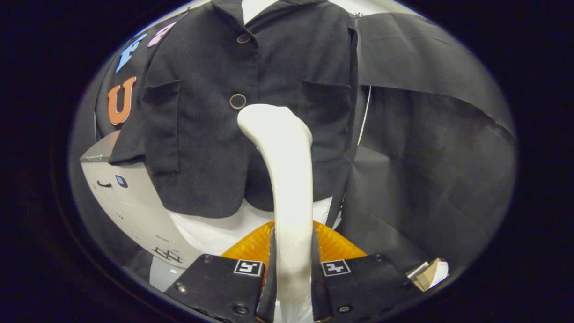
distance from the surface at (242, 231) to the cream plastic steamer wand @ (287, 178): 22.1 cm
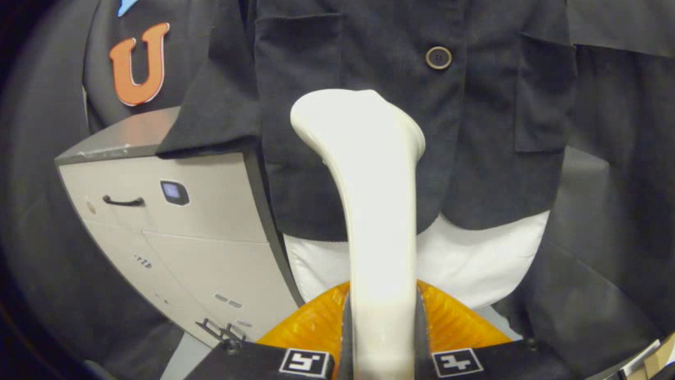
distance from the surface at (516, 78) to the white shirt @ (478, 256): 23.8 cm
